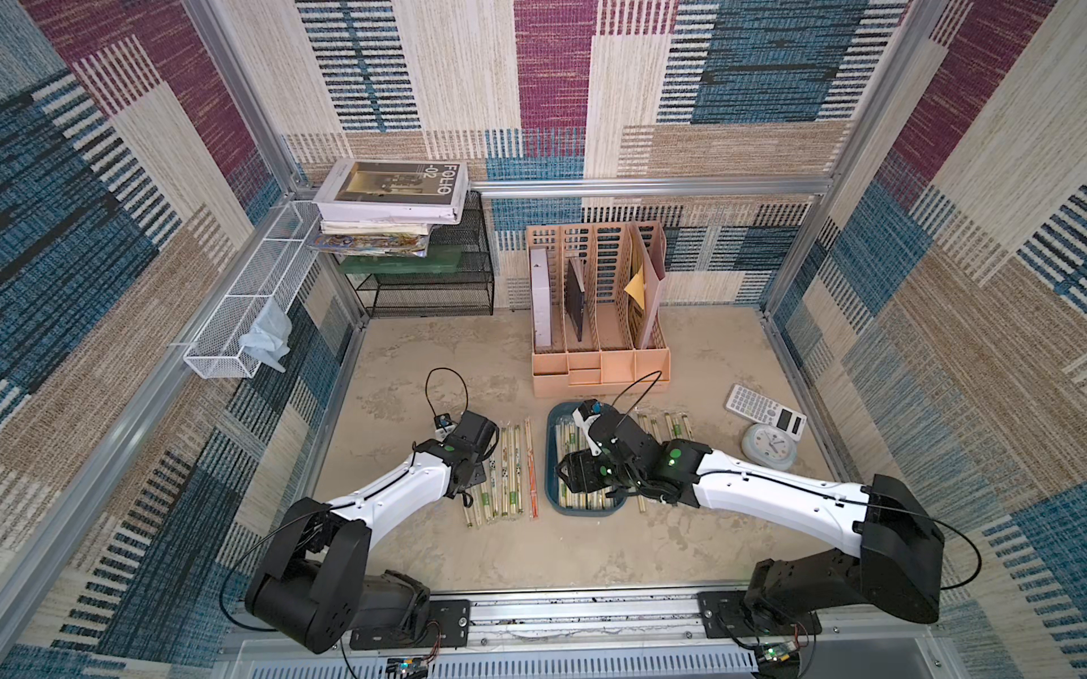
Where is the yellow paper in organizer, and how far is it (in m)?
(635, 288), 0.906 m
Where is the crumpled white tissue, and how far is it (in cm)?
(266, 341), 67.3 cm
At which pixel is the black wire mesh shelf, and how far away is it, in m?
(469, 292), 1.221 m
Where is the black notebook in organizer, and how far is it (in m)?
(573, 288), 1.039 m
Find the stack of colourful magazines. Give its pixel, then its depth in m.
(369, 239), 0.842 m
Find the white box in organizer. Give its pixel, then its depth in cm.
(539, 261), 104.8 cm
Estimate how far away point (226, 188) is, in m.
0.771
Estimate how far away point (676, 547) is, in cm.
83.3
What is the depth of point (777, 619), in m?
0.658
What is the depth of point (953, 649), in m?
0.729
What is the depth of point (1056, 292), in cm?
56.1
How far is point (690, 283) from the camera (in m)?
1.219
